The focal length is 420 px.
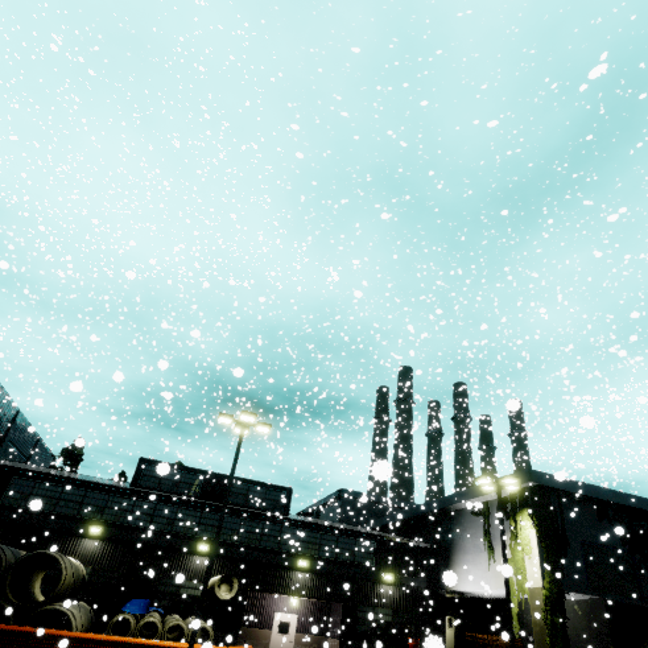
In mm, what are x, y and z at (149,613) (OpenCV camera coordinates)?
(-8329, 14027, 19336)

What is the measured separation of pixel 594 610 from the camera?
2046 cm

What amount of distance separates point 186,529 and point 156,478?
519 cm

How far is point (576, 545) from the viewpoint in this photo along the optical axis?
21.8 metres

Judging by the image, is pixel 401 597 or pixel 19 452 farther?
pixel 19 452

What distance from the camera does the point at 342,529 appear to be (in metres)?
27.0

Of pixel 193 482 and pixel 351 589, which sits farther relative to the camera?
pixel 193 482

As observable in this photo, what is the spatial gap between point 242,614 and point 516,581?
15418 millimetres

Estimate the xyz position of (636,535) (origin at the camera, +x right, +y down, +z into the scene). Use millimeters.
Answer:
(18269, 12486, 23088)

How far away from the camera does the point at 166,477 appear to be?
28.4 metres

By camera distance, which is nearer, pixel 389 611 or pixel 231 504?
pixel 389 611

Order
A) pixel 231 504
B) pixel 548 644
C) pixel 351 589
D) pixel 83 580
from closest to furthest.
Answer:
pixel 548 644 → pixel 83 580 → pixel 351 589 → pixel 231 504

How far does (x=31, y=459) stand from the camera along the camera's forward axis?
43.0 m

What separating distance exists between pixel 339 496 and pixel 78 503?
32317mm

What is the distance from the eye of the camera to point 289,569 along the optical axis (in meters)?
24.8

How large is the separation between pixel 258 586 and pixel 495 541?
14360 mm

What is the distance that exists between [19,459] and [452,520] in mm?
40723

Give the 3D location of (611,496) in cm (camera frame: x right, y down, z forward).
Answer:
(1656, 1012, 2299)

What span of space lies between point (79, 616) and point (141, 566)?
668 centimetres

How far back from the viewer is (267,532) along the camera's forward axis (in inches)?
1012

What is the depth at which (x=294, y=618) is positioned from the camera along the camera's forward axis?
25186 millimetres

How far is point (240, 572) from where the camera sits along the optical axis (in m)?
23.9

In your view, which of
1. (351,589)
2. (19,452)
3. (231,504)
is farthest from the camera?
(19,452)
